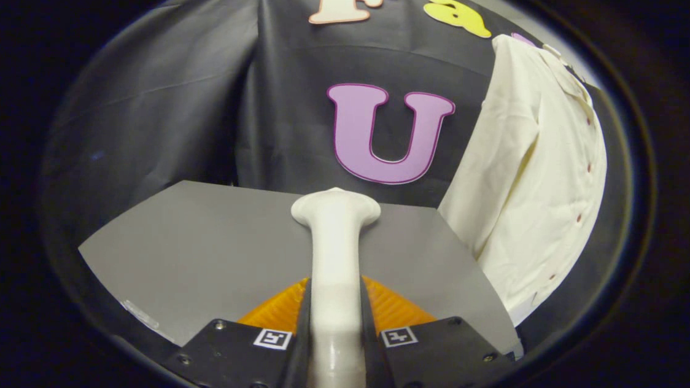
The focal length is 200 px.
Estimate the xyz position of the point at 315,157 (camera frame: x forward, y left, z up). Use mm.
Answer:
(579, 85, 124)

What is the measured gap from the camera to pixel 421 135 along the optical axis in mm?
479

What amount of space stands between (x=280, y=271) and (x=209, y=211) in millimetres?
165

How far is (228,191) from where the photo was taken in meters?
0.31

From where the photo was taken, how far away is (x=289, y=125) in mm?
526

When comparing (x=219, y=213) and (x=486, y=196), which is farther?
(x=219, y=213)

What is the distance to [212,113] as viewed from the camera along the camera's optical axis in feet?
1.15

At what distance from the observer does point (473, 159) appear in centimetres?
22.2

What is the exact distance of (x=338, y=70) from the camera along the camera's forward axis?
0.44m

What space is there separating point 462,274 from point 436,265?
34 mm

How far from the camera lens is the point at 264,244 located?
0.637ft

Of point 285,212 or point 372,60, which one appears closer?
point 285,212

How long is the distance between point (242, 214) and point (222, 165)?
0.29 metres

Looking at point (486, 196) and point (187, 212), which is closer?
point (486, 196)

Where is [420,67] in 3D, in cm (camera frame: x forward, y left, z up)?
(40.5, -20.3, 38.6)

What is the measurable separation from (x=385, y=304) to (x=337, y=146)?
0.52 meters

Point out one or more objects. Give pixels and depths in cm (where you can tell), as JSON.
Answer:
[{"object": "small square marker", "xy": [272, 338], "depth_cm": 5.4}, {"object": "garment steamer", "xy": [335, 257], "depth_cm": 14.7}, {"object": "small pale strip", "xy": [140, 315]}, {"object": "grey table", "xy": [200, 257], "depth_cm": 15.2}, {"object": "cream shirt", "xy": [531, 177]}]

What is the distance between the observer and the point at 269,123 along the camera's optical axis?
0.50 meters
